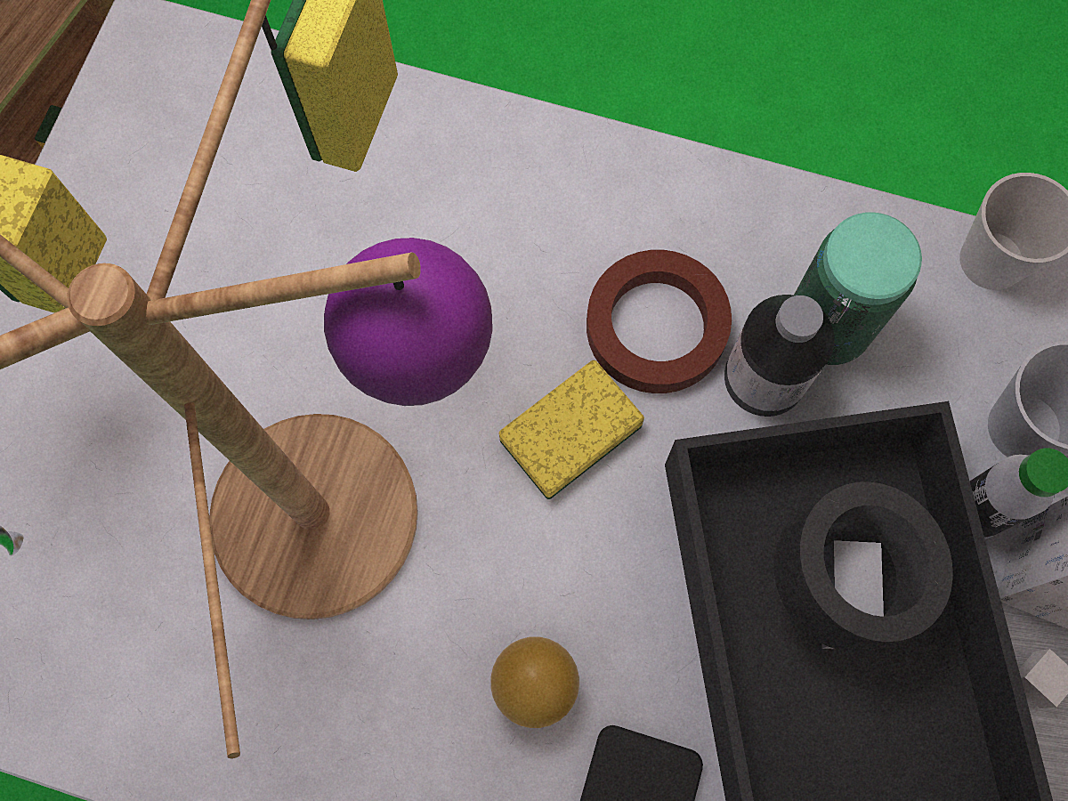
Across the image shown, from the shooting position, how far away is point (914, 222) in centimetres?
95.4

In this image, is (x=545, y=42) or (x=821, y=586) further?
(x=545, y=42)

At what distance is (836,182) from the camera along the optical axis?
38.00 inches

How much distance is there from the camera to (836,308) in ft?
2.676

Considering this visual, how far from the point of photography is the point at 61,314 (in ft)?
1.493

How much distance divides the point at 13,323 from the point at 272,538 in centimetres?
28.8

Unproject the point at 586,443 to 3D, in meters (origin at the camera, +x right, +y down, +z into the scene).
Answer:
(0.040, 0.033, 0.875)

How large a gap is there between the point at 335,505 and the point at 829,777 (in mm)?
412

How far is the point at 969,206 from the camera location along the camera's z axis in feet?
5.512

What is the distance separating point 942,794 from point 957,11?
1.353m

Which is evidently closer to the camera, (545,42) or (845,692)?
(845,692)

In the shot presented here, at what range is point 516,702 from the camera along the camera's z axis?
789 millimetres

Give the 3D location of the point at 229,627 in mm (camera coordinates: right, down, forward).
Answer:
(-228, 170, 862)

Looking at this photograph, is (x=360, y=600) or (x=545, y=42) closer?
(x=360, y=600)

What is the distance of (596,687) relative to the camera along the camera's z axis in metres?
0.846

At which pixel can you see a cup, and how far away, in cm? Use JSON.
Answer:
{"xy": [1019, 227], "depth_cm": 92.8}

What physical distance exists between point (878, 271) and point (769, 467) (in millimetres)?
180

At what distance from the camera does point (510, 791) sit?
2.709ft
